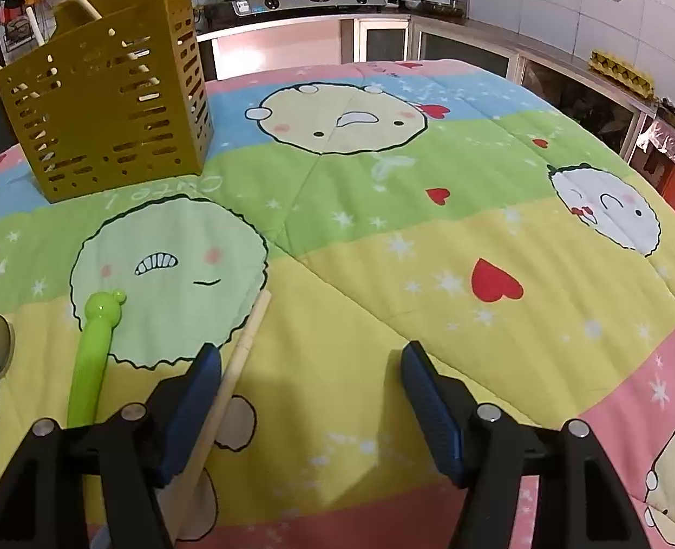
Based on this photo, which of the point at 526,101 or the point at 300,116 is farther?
the point at 526,101

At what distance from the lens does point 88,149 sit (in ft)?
0.596

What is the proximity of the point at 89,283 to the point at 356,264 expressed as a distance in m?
0.144

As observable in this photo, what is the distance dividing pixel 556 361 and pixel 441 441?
79 mm

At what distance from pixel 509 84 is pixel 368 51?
1142 millimetres

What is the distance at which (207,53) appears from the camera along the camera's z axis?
85.5 cm

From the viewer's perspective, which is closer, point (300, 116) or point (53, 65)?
point (53, 65)

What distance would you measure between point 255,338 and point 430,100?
0.275 meters

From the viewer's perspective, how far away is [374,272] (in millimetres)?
153

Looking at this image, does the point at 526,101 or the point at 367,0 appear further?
the point at 367,0

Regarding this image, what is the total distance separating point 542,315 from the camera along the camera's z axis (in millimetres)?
133

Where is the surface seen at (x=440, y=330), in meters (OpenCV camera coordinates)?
(0.043, 0.023, 0.133)

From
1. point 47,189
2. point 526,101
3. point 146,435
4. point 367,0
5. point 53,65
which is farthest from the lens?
point 367,0

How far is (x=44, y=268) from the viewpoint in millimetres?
150

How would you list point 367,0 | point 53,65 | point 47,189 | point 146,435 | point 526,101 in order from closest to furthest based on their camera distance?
point 146,435
point 53,65
point 47,189
point 526,101
point 367,0

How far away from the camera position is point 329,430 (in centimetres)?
10.9

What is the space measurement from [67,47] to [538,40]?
1889 mm

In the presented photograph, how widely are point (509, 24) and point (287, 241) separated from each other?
1.956 m

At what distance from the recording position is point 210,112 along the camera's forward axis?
251 mm

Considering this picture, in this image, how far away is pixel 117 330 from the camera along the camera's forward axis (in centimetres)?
13.0

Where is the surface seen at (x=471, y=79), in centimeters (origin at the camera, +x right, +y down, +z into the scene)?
(16.6, -23.0, 32.9)

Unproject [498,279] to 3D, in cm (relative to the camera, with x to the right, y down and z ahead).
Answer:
(7.7, 0.3, 14.6)

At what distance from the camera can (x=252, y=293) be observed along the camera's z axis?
0.148 m
